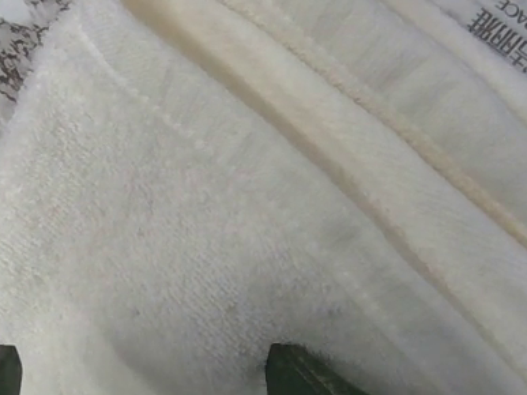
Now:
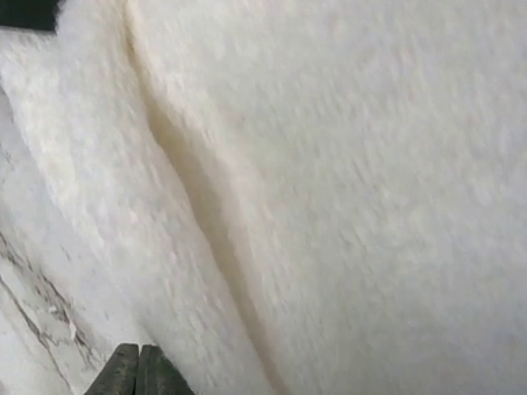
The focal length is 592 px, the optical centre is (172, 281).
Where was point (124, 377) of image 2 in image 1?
on the gripper
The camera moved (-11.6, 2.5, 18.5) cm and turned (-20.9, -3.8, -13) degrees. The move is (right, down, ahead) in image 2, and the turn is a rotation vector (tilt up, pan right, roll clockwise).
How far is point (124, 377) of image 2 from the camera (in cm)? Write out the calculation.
Match in image 1: it moves with the camera, so can't triangulate
Depth by eye ~ 11.5 cm
